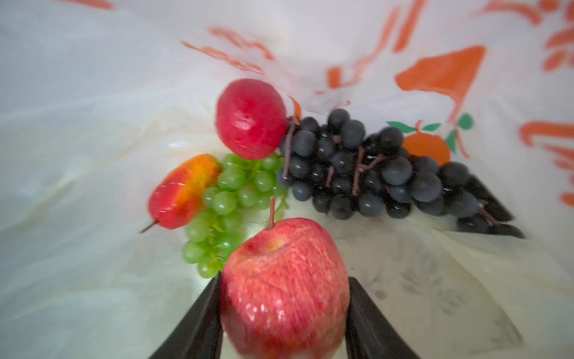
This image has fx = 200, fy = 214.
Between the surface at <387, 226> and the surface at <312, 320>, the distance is 0.13m.
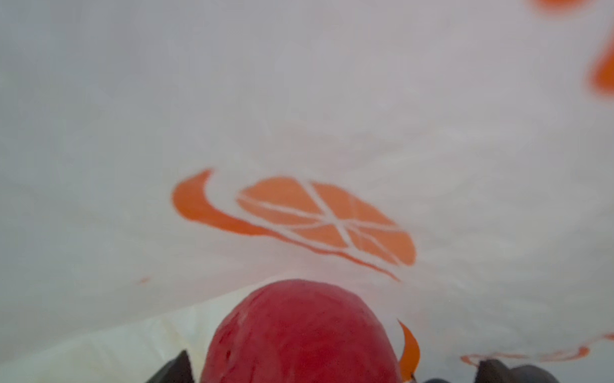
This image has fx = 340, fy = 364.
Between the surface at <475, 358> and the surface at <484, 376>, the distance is 0.10m.
